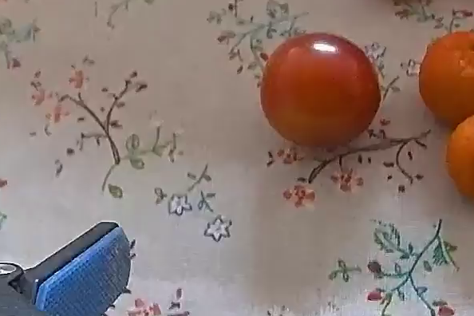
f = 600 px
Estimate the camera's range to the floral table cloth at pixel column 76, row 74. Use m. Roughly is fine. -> 0.25 m
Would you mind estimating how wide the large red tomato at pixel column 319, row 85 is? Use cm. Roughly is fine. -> 4 cm
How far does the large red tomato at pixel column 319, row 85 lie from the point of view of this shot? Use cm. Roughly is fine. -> 20 cm
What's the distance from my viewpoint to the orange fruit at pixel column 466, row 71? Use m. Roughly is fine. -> 0.21 m
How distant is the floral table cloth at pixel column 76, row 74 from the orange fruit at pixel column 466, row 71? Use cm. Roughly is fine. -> 17 cm
